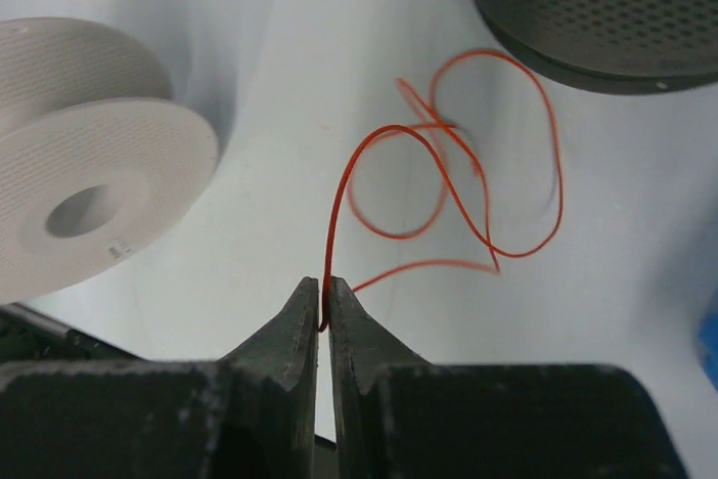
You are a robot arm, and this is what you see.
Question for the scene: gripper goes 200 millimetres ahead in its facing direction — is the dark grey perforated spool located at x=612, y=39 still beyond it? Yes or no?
no

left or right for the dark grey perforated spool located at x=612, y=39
Right!

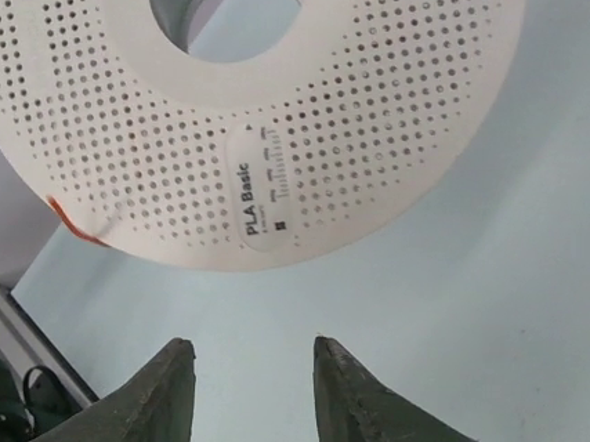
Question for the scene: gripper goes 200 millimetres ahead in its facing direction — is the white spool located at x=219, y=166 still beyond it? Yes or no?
no

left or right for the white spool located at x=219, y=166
Left!

